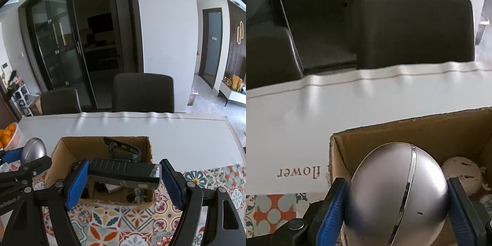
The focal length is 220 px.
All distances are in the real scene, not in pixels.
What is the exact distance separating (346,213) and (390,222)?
2.4 centimetres

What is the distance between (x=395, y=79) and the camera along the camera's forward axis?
522 millimetres

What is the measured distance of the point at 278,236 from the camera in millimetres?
71

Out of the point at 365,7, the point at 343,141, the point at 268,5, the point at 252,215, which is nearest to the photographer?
the point at 343,141

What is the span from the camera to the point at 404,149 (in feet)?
0.349

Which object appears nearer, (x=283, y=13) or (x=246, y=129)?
(x=246, y=129)

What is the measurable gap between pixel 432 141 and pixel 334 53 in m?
1.690

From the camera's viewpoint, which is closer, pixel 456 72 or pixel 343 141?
pixel 343 141

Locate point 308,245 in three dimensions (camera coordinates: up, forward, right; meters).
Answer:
(-0.046, 0.072, -0.024)

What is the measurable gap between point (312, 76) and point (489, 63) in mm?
482

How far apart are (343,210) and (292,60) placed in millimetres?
545

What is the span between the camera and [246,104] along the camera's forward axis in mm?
530

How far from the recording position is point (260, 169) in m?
0.413

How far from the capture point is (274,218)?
0.351 metres

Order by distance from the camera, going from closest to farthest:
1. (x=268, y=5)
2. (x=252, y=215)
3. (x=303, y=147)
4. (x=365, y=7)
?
(x=252, y=215) → (x=303, y=147) → (x=365, y=7) → (x=268, y=5)

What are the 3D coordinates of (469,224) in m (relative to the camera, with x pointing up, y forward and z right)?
(-0.041, 0.074, 0.039)

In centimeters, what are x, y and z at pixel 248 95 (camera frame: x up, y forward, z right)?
(7.8, 55.3, -34.4)

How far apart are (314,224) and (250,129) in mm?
481

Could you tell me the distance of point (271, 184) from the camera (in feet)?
1.285

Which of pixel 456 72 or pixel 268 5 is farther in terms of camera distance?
pixel 268 5

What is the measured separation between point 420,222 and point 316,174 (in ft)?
1.090

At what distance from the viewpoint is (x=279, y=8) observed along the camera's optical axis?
1.249m

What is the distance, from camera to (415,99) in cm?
48.0
